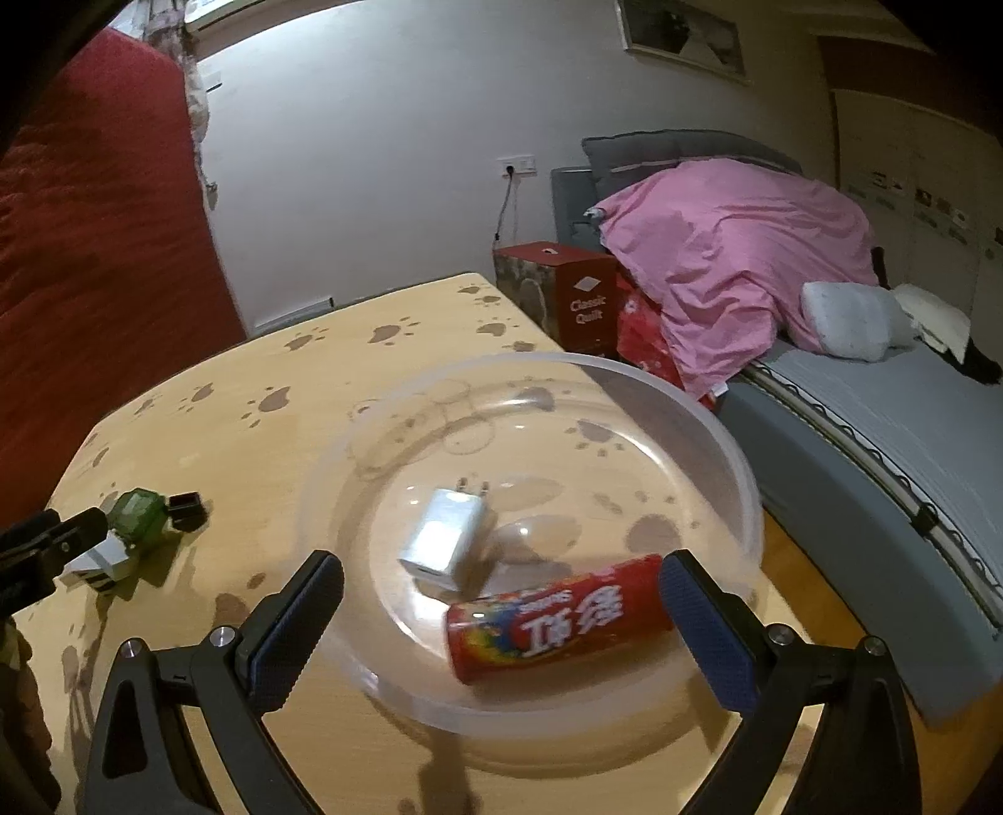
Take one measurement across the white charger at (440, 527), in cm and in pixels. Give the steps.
Actual size ~ 2.8 cm
Endpoints: (420, 520), (476, 540)
Apparent size = sqrt((476 - 420)**2 + (540 - 520)**2) = 59 px
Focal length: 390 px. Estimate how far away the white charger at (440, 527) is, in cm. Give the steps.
Distance from the camera = focal length * actual size / apparent size = 390 * 2.8 / 59 = 18.5 cm
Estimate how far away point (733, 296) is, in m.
0.87
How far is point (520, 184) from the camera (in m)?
1.50
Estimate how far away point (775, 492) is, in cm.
88.2
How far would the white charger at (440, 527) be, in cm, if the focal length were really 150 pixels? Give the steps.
Distance from the camera = focal length * actual size / apparent size = 150 * 2.8 / 59 = 7.1 cm
